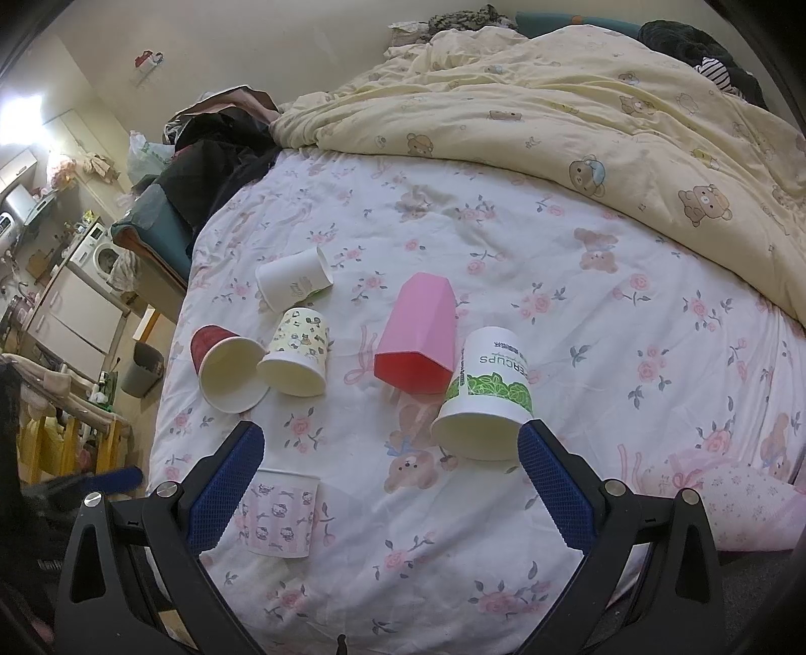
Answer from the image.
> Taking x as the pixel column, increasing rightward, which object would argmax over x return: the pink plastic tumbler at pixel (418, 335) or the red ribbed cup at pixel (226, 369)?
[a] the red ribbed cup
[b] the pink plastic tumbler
[b]
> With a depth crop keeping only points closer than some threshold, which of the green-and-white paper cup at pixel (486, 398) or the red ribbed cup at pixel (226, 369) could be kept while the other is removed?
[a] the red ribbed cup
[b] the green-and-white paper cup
[b]
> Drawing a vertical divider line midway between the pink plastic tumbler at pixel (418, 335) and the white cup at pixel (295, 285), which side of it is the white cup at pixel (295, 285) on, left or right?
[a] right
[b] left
[b]
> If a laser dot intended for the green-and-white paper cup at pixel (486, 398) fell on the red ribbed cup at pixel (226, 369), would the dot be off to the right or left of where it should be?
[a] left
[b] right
[a]
